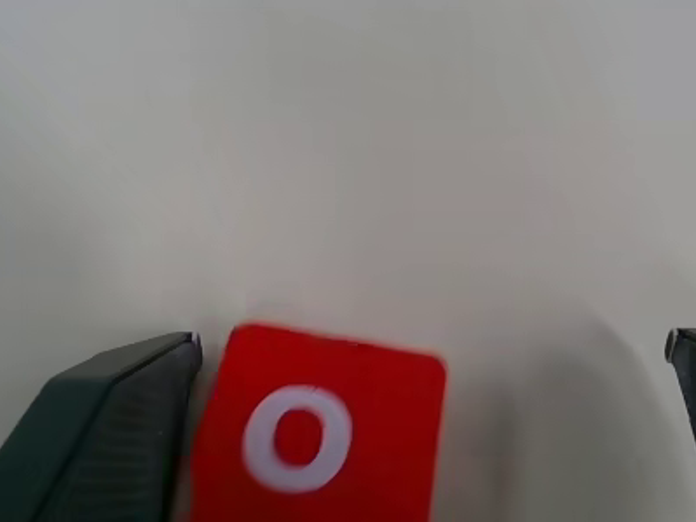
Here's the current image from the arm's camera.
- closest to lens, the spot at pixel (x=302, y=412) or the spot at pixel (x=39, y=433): The spot at pixel (x=39, y=433)
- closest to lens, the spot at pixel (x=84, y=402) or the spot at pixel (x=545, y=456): The spot at pixel (x=84, y=402)
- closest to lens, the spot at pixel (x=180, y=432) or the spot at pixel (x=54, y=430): The spot at pixel (x=54, y=430)
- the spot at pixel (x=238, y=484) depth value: 9 centimeters
